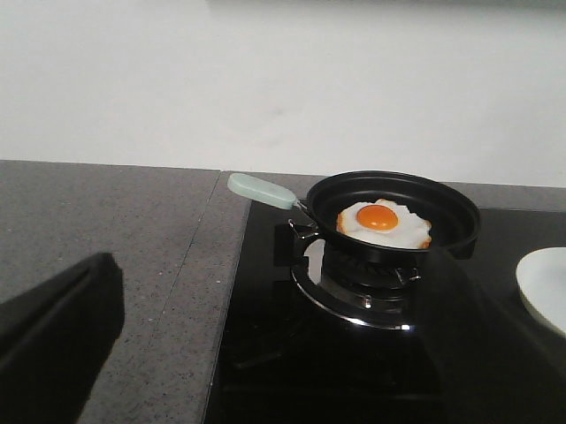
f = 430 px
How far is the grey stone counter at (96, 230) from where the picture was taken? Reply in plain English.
Seen from the camera, the grey stone counter at (96, 230) lies at a depth of 532 millimeters.

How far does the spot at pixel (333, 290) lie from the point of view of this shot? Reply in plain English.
From where the picture was taken, the spot at pixel (333, 290) is about 423 millimeters away.

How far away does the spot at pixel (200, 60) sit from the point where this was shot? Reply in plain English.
The scene depth at the spot at pixel (200, 60) is 634 millimeters.

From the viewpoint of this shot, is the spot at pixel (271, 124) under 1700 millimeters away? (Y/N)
Y

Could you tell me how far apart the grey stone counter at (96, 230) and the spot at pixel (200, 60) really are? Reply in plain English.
The estimated distance from the spot at pixel (200, 60) to the grey stone counter at (96, 230) is 280 millimeters.

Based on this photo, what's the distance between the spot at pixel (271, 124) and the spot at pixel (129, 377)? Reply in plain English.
Measured in 3D, the distance from the spot at pixel (271, 124) to the spot at pixel (129, 377) is 435 millimeters.

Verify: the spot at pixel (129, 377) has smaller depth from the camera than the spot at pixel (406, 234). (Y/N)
Y

